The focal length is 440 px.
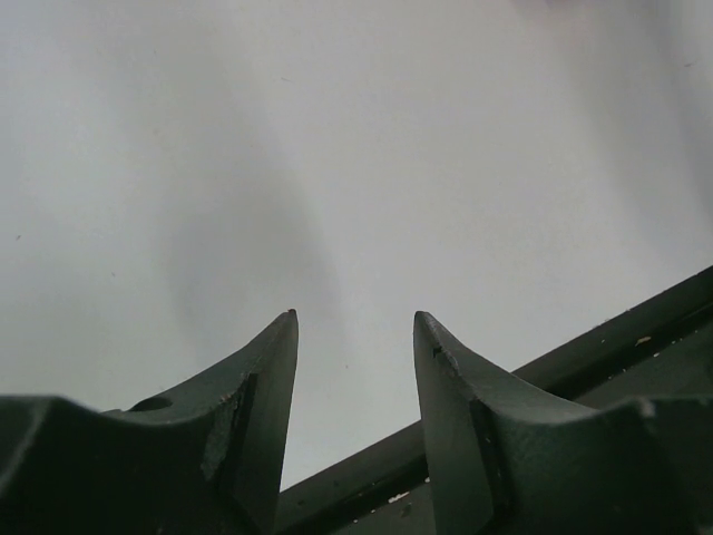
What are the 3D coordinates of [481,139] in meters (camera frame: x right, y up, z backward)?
(0.090, 0.097, -0.320)

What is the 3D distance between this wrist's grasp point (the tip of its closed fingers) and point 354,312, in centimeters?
15.2

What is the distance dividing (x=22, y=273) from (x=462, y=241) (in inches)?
11.14

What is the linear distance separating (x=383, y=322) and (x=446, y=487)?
209 mm

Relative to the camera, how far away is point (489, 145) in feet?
1.054

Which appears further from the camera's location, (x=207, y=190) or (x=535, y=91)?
(x=535, y=91)

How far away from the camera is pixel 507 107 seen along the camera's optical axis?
32.4cm

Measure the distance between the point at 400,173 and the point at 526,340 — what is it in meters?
0.158

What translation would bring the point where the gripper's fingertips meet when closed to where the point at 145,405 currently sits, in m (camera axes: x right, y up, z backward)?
(-0.035, -0.005, 0.076)

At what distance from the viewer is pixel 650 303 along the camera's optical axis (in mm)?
358

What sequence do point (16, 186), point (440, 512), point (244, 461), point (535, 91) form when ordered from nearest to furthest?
1. point (244, 461)
2. point (440, 512)
3. point (16, 186)
4. point (535, 91)

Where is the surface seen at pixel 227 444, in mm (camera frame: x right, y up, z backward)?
(-22, -28, -71)

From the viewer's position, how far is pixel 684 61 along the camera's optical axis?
359mm

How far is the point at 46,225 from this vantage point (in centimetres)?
25.8

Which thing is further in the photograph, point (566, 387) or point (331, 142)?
point (566, 387)

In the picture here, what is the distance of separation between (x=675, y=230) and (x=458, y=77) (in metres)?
0.223

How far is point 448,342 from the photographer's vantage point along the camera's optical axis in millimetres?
114

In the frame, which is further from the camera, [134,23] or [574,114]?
[574,114]

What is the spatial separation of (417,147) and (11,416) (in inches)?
11.82

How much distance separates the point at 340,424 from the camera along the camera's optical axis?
0.300 metres

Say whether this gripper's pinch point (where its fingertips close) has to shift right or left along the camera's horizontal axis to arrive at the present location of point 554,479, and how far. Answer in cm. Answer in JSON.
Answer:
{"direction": "right", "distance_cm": 2.5}

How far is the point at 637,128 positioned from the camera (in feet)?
1.146

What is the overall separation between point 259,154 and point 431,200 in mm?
123

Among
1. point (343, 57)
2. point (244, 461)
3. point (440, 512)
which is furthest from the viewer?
point (343, 57)

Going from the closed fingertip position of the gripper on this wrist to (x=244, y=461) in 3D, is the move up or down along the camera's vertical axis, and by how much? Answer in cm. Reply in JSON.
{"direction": "down", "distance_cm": 1.8}

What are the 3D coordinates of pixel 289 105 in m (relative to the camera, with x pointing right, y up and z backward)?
(-0.047, 0.110, -0.289)

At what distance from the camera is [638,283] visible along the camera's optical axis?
35.2cm
